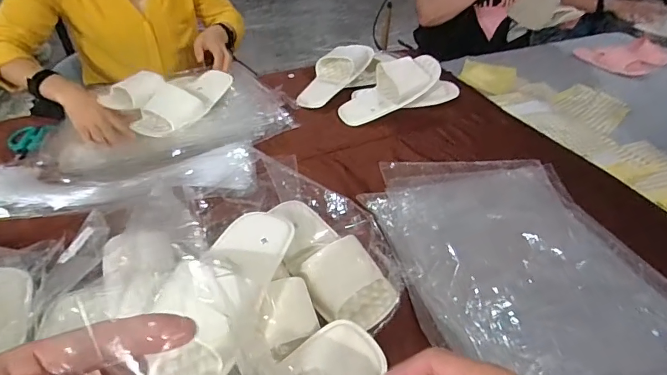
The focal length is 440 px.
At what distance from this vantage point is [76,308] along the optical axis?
1.731 ft

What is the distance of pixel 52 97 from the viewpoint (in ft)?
2.872

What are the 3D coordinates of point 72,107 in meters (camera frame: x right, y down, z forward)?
(-0.516, -0.158, 0.874)

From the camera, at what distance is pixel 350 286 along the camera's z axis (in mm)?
534

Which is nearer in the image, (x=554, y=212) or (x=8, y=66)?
(x=554, y=212)

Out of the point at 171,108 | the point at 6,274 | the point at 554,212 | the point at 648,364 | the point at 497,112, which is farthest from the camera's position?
the point at 497,112

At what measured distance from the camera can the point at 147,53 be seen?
1.134 meters

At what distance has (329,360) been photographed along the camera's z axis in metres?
0.443

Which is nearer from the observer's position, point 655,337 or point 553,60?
point 655,337

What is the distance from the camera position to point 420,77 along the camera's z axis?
2.966ft

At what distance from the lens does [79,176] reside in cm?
75.1

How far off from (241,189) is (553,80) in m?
1.301

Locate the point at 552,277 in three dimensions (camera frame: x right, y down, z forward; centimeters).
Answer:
(28.0, 11.6, 55.5)

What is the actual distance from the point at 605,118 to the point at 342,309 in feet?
3.323

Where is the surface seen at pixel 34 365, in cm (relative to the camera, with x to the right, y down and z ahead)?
(-12.7, 7.6, 19.1)

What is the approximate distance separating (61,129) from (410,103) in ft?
2.297

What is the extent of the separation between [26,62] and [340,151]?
693 millimetres

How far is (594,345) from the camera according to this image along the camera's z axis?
0.485 meters

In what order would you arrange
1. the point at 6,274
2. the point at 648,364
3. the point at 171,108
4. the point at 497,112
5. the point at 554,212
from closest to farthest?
the point at 648,364 → the point at 6,274 → the point at 554,212 → the point at 171,108 → the point at 497,112

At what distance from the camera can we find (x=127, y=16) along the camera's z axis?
108.4 centimetres

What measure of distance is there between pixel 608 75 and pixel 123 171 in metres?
1.523

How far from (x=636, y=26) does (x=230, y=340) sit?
218.2 cm

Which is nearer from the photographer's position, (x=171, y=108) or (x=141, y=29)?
(x=171, y=108)
